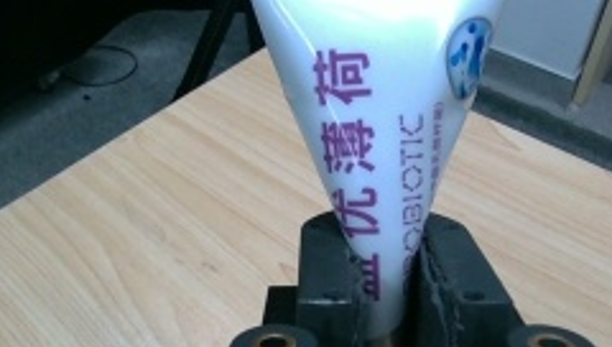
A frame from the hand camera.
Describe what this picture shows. A white tube with purple Chinese lettering and a round blue logo is positioned between black gripper jaws above a light wooden tabletop, with a grey floor behind.
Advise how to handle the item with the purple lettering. Grip it gently but firmly so that it doesn't slip or get squeezed hard enough to push out any contents.
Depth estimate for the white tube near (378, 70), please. About 7.6 cm
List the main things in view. White tube, black gripper, wooden tabletop, grey floor, dark cable
